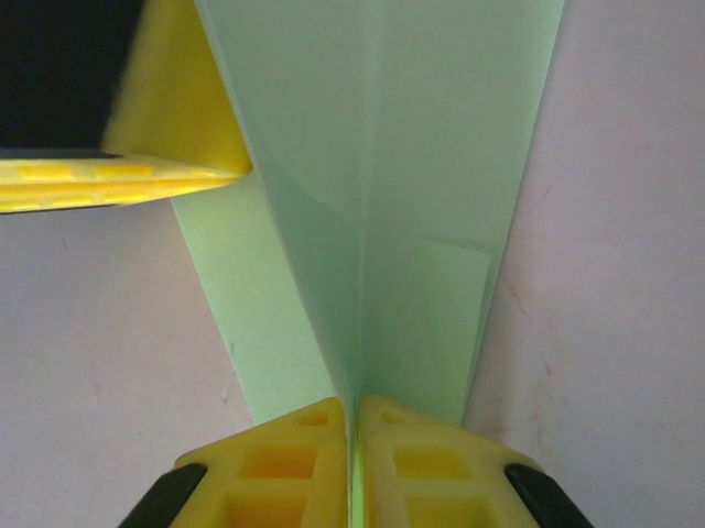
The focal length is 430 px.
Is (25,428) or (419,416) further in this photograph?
(25,428)

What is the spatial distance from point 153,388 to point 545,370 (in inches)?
3.92

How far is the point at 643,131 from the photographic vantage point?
8.7cm

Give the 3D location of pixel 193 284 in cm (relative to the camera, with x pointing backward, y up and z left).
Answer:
(-12.0, -0.6, 4.4)

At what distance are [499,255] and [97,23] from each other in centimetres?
8.3

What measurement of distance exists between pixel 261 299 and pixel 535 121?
0.077 m

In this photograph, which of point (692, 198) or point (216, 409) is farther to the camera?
point (216, 409)

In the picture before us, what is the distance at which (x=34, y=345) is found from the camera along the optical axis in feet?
0.453

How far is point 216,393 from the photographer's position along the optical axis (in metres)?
0.111

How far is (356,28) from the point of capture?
0.371ft

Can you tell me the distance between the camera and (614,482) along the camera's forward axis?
7.8 cm

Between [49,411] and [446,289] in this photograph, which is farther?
[49,411]

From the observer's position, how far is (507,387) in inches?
3.44

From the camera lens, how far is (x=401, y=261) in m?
0.100

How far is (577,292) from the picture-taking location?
86 mm

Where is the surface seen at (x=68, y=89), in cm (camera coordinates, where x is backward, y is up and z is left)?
(-6.1, 2.5, 4.0)
